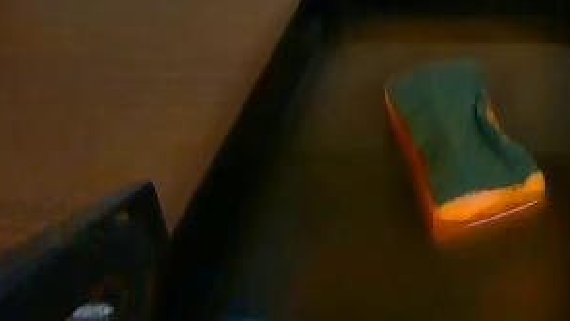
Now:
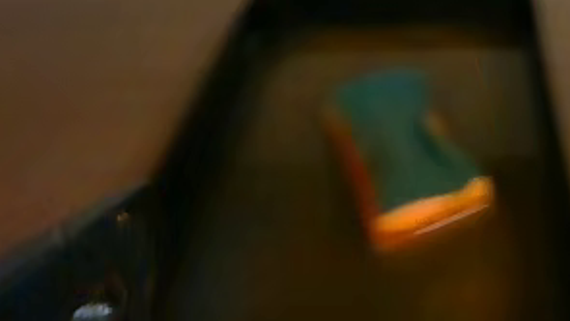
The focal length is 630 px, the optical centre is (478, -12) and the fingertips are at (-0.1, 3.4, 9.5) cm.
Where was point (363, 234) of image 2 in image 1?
[421, 224]
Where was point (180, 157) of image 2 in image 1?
[246, 138]
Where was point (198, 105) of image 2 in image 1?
[263, 88]
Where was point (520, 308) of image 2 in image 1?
out of view
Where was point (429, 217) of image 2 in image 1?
[486, 210]
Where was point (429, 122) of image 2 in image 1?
[488, 115]
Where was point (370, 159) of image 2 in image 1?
[427, 149]
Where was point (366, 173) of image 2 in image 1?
[424, 163]
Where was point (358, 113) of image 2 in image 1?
[417, 103]
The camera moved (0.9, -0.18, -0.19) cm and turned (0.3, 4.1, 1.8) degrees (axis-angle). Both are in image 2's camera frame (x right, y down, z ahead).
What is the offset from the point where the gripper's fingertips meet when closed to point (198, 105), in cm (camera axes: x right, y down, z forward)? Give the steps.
Same point in image 1: (263, 88)
Lens distortion: small, but the parallax is too slight for a reliable depth
Estimated depth ≈ 32.0 cm
Right of the camera = (x - centre x) · depth / focal length = (198 - 478) · 32.0 / 630 = -14.2 cm
Down from the camera = (y - centre y) · depth / focal length = (105 - (-12)) · 32.0 / 630 = 5.9 cm
From the fingertips = (right, down, depth) - fingertips = (-14.2, 5.9, 32.0) - (-0.1, 3.4, 9.5) = (-14.1, 2.5, 22.5) cm
Would closing now pinch that exact spot? no
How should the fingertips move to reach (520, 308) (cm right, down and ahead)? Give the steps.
Same point in image 1: out of view, so can't triangulate
Estimated depth ≈ 25.7 cm
Right of the camera = (x - centre x) · depth / focal length = (520 - 478) · 25.7 / 630 = 1.7 cm
Down from the camera = (y - centre y) · depth / focal length = (308 - (-12)) · 25.7 / 630 = 13.1 cm
From the fingertips = (right, down, depth) - fingertips = (1.7, 13.1, 25.7) - (-0.1, 3.4, 9.5) = (1.8, 9.7, 16.2) cm
Would closing now pinch that exact spot? no
